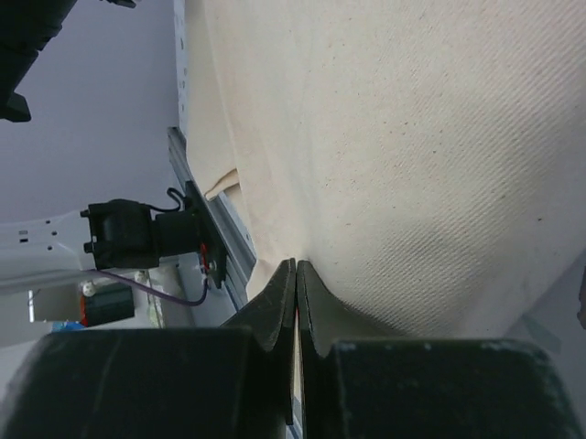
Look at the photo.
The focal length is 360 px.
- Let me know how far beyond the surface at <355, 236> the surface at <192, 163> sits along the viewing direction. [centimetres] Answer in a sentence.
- The surface at <192, 163> sits 13.6 cm further back.
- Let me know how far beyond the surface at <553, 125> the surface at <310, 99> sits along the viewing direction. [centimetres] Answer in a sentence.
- The surface at <310, 99> sits 5.3 cm further back.
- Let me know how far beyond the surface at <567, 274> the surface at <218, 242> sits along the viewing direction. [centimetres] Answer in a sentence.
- The surface at <218, 242> sits 35.8 cm further back.
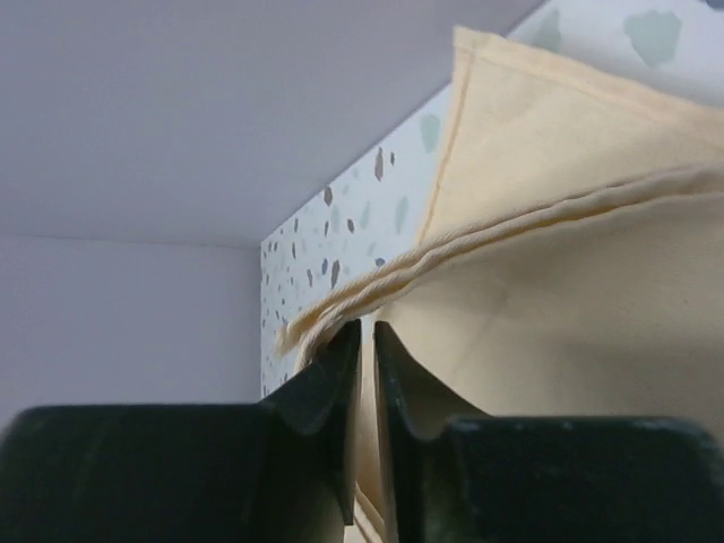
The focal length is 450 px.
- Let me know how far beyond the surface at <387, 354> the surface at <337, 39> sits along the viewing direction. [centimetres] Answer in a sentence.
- The surface at <337, 39> sits 7.2 cm further back.
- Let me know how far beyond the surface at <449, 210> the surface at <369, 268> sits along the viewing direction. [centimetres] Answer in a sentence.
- The surface at <369, 268> sits 8.8 cm further back.
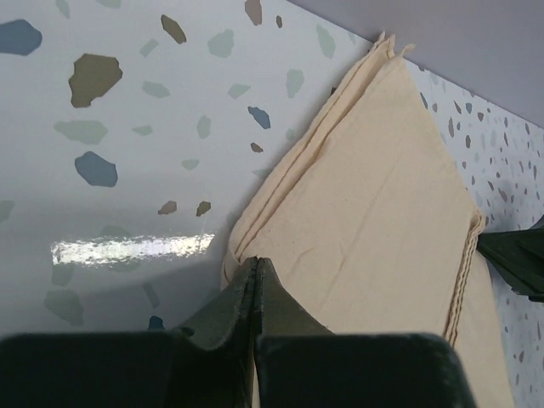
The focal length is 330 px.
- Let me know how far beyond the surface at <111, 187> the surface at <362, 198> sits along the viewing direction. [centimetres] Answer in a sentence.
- The surface at <362, 198> sits 9.1 cm further back.
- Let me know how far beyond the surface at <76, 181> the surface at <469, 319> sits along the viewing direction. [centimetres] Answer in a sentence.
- The surface at <469, 319> sits 17.5 cm further back.
